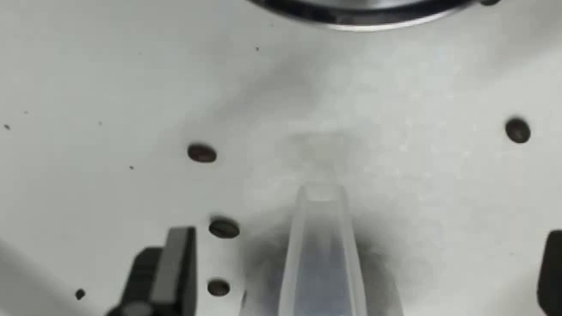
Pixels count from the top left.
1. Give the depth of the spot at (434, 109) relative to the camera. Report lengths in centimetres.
24.0 centimetres
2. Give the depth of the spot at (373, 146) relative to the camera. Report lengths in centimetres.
24.9 centimetres
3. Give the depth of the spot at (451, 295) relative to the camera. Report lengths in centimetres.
29.4 centimetres
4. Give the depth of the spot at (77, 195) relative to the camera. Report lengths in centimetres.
26.8 centimetres
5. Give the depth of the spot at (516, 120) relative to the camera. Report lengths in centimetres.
24.1 centimetres
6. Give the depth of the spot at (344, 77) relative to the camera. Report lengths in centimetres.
23.4 centimetres
